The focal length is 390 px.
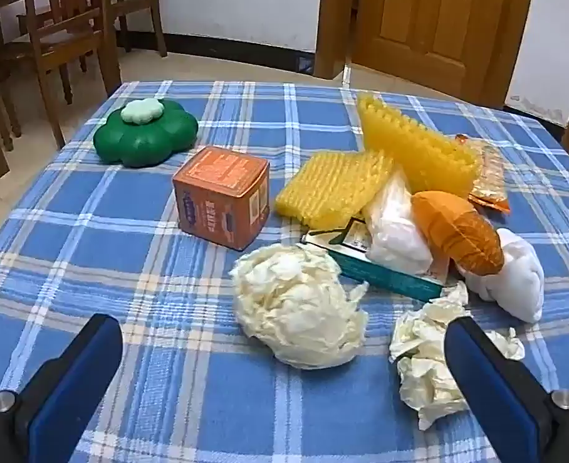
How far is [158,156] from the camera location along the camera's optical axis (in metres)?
0.306

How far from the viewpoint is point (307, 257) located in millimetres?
183

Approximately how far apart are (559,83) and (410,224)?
71.72 inches

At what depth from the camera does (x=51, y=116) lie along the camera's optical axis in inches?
48.43

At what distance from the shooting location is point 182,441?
157 millimetres

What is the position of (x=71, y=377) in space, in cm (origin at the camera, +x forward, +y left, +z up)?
(7.3, 4.8, -3.4)

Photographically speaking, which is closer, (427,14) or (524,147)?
(524,147)

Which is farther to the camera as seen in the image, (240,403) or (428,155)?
(428,155)

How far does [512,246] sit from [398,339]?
0.278ft

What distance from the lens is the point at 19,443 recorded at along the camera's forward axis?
0.053 meters

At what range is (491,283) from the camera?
0.651 ft

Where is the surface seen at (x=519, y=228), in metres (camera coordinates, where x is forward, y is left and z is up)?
(0.274, -0.192, 0.000)

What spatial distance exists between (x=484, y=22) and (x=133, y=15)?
2095mm

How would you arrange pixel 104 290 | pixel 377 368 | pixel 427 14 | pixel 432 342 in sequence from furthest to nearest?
pixel 427 14
pixel 104 290
pixel 377 368
pixel 432 342

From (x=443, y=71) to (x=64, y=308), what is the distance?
6.901 feet

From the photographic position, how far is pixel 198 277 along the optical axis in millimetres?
231

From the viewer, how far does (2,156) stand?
1.188 m

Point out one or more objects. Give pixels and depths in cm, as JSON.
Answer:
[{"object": "orange box", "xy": [222, 194], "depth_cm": 22.1}, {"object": "green flower-shaped container", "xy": [146, 132], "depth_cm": 30.5}, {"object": "white cloth", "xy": [519, 273], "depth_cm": 18.0}, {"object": "blue plaid tablecloth", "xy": [196, 420], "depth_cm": 16.6}]
